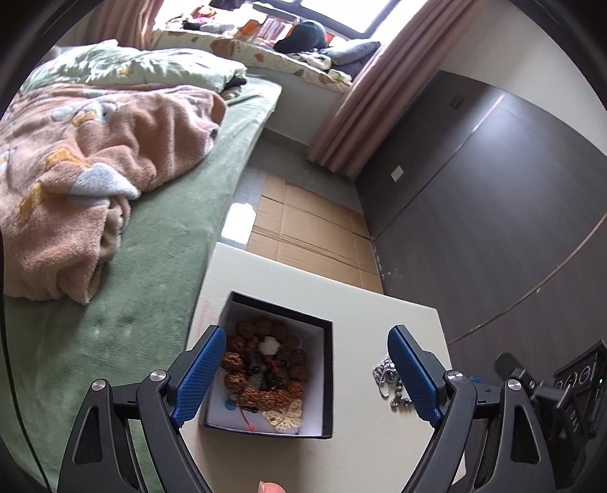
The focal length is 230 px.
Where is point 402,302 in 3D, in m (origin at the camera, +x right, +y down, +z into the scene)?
(0.177, 0.070, 0.395)

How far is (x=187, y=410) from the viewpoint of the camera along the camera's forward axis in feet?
0.210

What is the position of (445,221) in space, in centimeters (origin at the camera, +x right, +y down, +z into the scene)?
(59.4, -17.9, 84.9)

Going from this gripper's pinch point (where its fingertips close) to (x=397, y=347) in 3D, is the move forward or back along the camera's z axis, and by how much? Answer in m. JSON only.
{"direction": "back", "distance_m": 0.031}

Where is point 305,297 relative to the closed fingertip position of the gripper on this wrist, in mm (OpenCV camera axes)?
(1, 9, 173)

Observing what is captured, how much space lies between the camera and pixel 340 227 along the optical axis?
1.262 meters

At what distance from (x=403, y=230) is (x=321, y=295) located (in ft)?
3.042

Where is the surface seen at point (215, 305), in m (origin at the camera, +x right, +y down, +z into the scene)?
(-0.096, 0.044, 0.234)

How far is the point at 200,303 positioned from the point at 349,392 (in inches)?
7.83

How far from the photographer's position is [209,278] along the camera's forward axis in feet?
0.815

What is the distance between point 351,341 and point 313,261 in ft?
2.379

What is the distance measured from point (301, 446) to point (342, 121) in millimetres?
1551

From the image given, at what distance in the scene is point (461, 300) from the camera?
0.691 m

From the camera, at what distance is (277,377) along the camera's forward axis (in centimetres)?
19.5

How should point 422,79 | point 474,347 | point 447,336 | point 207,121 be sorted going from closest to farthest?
point 207,121
point 474,347
point 447,336
point 422,79

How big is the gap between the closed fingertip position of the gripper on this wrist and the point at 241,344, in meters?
0.088

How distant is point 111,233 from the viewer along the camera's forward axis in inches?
7.15

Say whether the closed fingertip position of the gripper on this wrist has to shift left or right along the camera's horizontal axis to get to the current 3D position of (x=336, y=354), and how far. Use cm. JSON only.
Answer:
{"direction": "right", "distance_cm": 3.9}

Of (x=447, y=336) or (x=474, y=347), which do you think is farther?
(x=447, y=336)

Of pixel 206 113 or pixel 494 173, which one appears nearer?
pixel 206 113

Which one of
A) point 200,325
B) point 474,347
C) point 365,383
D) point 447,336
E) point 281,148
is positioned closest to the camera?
point 200,325

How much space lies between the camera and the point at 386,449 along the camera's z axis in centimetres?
21.0

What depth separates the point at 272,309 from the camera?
0.204m

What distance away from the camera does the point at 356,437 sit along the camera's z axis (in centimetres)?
21.0

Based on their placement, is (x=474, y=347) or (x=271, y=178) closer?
(x=474, y=347)

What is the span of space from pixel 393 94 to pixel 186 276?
1.565 meters

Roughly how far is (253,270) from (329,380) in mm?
163
